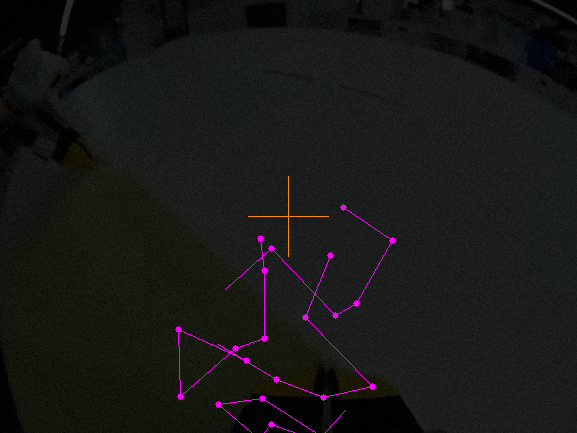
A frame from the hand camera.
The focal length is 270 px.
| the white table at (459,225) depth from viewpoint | 16.7 centimetres |
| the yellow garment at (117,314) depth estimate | 13.8 centimetres |
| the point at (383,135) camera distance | 25.8 centimetres |
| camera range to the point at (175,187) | 22.6 centimetres |
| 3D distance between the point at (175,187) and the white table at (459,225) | 23.4 centimetres |
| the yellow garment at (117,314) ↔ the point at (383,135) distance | 27.9 centimetres |
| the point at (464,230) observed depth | 16.3 centimetres |
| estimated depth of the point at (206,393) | 10.8 centimetres |
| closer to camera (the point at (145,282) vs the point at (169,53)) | the point at (145,282) |
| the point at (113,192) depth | 22.9 centimetres |
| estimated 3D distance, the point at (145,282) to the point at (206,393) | 8.1 centimetres |
